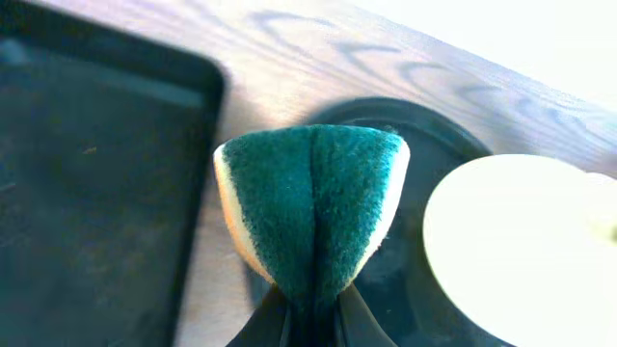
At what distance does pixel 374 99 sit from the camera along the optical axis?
363 mm

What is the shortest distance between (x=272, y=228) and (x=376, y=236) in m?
0.026

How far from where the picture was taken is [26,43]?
0.804 ft

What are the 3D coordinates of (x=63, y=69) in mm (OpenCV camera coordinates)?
(-200, -84, 249)

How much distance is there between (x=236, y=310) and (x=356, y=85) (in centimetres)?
28.3

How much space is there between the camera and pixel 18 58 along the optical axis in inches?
9.44

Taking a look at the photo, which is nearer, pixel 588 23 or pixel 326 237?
pixel 326 237

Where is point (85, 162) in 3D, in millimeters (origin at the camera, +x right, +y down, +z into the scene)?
(-167, -9, 229)

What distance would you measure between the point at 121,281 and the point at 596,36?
717 millimetres

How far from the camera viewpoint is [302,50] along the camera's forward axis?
0.371 meters

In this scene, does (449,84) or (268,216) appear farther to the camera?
(449,84)

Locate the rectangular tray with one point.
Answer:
(96,183)

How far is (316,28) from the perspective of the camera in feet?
1.306

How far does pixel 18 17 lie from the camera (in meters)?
0.233

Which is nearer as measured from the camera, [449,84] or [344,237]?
[344,237]

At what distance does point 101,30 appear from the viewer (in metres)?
0.243

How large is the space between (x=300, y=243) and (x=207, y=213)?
0.646ft

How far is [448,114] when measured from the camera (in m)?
0.438
